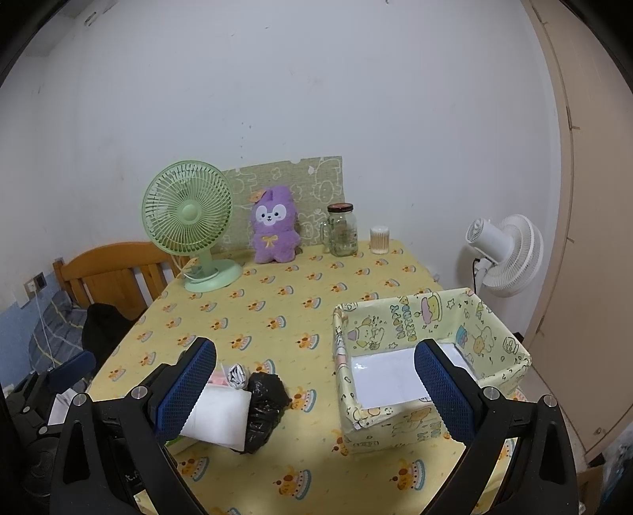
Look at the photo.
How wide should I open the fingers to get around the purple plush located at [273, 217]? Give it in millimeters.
121 millimeters
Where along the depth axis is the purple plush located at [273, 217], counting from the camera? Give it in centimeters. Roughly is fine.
66 centimeters
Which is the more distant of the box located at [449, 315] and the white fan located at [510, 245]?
the white fan
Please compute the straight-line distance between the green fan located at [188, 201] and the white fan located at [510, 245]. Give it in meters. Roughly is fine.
0.90 meters
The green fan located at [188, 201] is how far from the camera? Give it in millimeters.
451 millimeters
